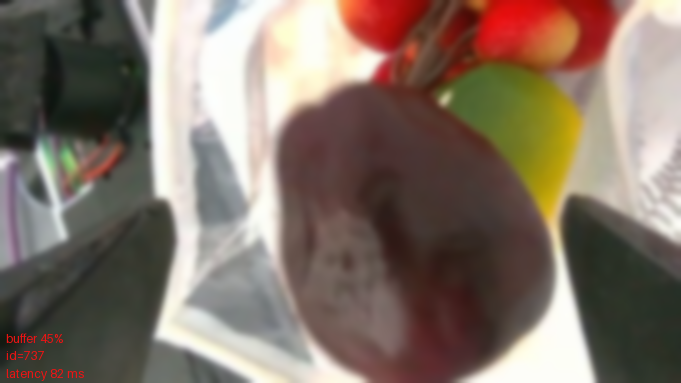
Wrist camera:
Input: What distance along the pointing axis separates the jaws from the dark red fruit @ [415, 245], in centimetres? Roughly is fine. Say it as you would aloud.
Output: one centimetre
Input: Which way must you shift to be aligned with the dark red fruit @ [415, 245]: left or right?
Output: right
